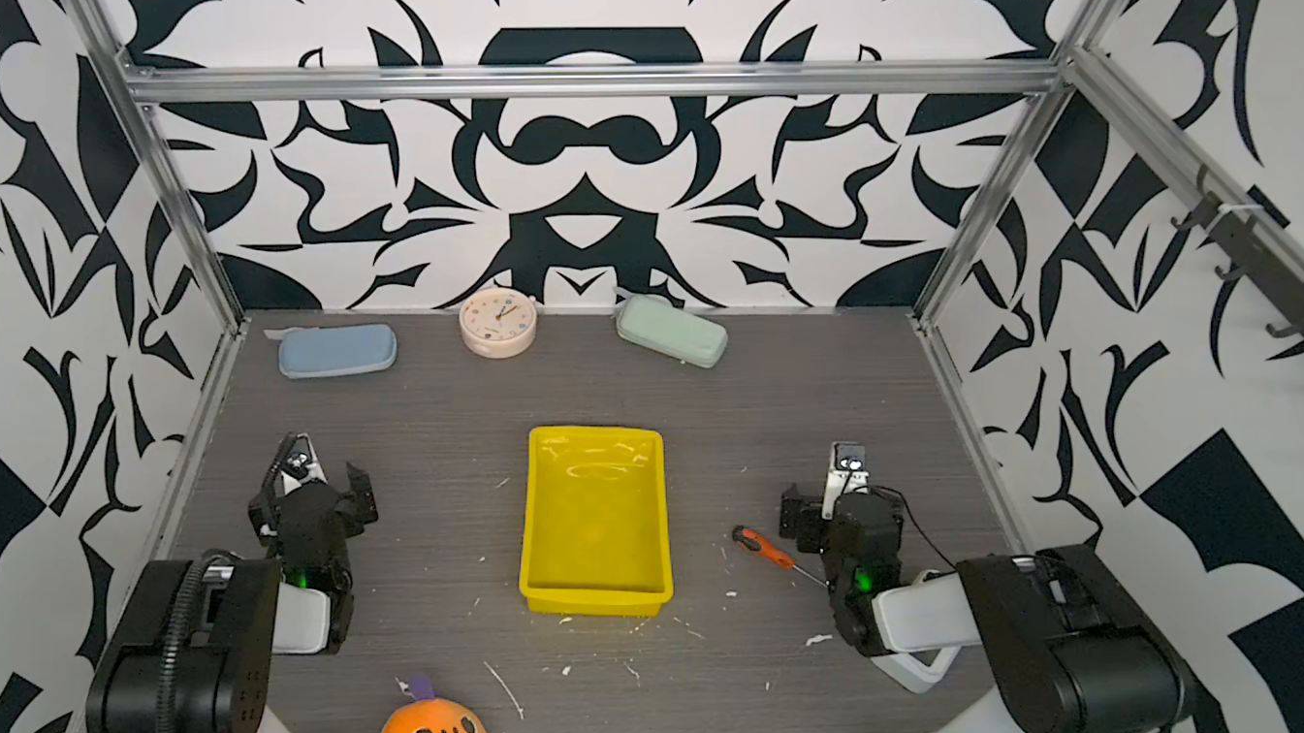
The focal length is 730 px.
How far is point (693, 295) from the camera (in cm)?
126.1
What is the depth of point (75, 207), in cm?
88.8
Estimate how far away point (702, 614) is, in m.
0.909
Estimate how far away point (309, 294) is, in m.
1.251
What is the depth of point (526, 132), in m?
1.031
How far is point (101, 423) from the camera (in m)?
0.935
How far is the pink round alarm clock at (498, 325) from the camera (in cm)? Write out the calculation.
Opposite edges: (457, 325), (538, 325)
Actual size ≈ 13.1 cm
Size in pixels = 538 − 457 = 81 px
Depth = focal length × actual size / size in pixels = 730 × 13.1 / 81 = 118.1 cm
